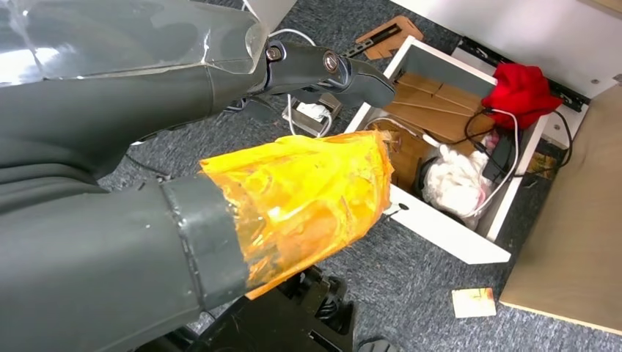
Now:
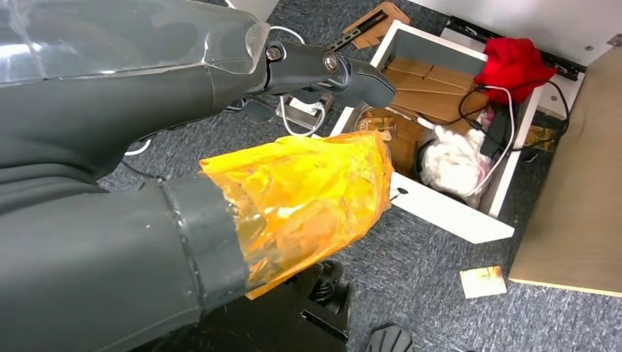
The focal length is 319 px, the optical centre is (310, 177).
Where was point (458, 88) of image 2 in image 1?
[466, 109]
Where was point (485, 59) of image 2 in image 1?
[494, 82]
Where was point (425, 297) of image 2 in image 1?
[416, 313]
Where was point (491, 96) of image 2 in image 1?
[497, 120]
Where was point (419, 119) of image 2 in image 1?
[424, 135]
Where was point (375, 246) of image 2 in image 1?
[370, 258]
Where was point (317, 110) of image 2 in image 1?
[324, 117]
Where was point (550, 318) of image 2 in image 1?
[536, 344]
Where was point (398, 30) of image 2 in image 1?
[411, 46]
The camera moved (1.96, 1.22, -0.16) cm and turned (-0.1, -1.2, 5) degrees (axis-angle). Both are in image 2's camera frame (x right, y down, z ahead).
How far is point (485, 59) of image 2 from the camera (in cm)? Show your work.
Match in image 1: (494, 82)
Lens distortion: small
Without the rotation = (494, 82) rotated by (0.1, 1.2, -5) degrees = (494, 64)
Shift in x = 494 − 485 = 9 px, too small to triangulate
Estimated depth ≈ 66.5 cm
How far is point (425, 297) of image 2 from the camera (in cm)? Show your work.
Match in image 1: (416, 313)
Lens distortion: small
Without the rotation = (416, 313) rotated by (0.1, 1.2, -5) degrees = (435, 303)
Shift in x = 435 − 425 = 10 px
Pixels from centre = 435 − 310 = 125 px
Depth = (focal length × move right − pixels from centre × move ahead) ÷ shift = (319 × 1.96 − 125 × (-0.16)) ÷ 10 = (625.24 − (-20)) ÷ 10 = 645.24 ÷ 10 = 64.5 cm
